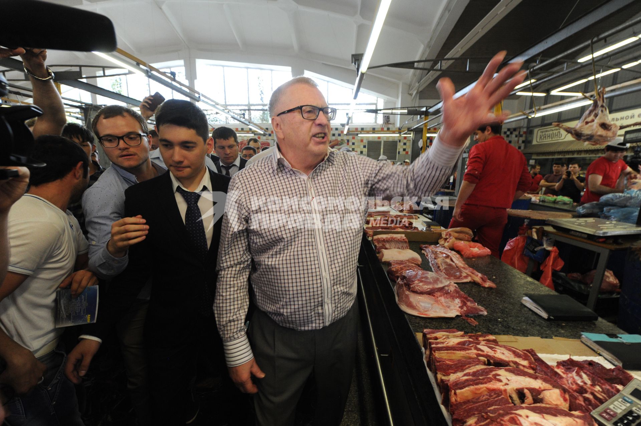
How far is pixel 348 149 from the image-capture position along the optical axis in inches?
224

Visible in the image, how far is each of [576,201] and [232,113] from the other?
10.2m

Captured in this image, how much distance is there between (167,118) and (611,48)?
4.71 meters

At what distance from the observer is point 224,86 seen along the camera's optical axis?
1567 cm

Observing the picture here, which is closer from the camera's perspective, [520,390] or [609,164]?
[520,390]

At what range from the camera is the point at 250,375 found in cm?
159

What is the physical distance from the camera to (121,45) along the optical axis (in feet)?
43.1

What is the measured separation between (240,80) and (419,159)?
16.6 m

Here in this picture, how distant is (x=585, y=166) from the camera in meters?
11.0

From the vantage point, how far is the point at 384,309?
7.16 feet

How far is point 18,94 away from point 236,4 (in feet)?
26.9

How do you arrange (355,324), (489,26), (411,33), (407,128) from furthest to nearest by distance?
(407,128)
(411,33)
(489,26)
(355,324)

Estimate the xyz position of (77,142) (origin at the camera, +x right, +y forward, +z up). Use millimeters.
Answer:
(-2103, 2457, 615)

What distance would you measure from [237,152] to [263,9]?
381 inches

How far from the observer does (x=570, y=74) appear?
408 inches

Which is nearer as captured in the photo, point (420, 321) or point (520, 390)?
point (520, 390)

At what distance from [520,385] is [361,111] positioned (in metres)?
7.92

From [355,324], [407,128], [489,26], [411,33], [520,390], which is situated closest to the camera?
[520,390]

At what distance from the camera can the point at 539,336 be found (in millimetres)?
1393

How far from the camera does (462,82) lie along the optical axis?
9.27m

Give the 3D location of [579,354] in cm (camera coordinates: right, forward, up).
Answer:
(116, 127, -64)

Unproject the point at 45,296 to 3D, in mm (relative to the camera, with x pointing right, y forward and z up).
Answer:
(-1331, 1374, -407)

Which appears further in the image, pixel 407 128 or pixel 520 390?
pixel 407 128
